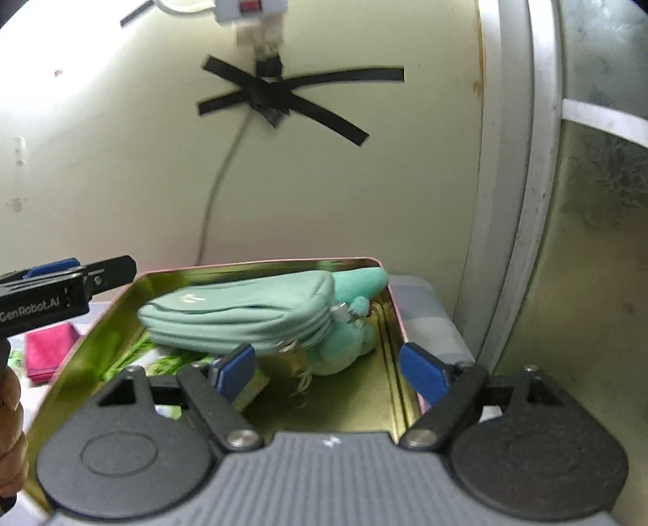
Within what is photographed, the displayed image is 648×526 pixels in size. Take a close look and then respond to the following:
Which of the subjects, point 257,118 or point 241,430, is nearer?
point 241,430

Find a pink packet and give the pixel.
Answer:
[49,348]

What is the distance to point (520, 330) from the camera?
0.305 m

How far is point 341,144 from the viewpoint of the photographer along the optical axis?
282 millimetres

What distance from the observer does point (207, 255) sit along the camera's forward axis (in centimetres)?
33.8

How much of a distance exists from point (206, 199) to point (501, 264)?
0.346 metres

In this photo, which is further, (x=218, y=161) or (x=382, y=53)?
(x=218, y=161)

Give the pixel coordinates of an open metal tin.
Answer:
(377, 263)

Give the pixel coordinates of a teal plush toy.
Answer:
[348,344]

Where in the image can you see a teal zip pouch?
[243, 312]

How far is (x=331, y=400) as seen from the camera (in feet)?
0.702

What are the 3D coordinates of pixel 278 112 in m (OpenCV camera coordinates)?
(-0.053, -0.171, 0.260)

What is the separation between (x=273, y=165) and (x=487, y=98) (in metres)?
0.237

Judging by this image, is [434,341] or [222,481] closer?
[222,481]

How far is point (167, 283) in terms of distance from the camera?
28.2 cm

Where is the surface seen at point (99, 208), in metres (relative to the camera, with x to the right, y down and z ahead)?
(-0.300, -0.099, 0.295)

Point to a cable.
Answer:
[214, 190]

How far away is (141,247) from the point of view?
32.8 cm

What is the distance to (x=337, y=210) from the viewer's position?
1.047ft

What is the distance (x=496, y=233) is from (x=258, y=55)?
31.4 centimetres

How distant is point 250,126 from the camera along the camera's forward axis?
26.7cm

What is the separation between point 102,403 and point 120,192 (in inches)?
12.98
